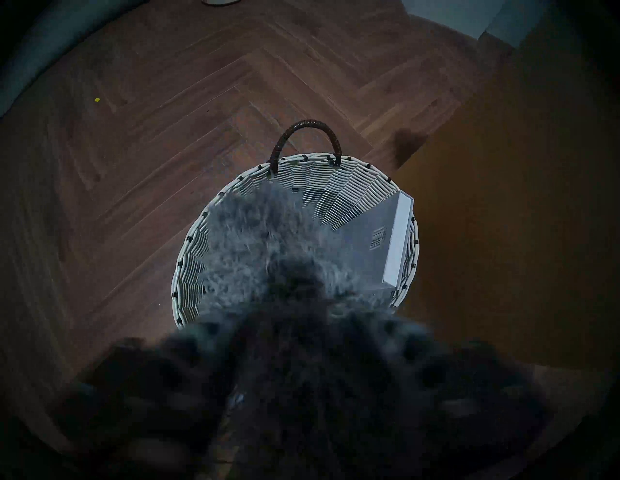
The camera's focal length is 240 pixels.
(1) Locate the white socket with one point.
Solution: not in this picture
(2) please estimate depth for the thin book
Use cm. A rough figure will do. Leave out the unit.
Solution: 38
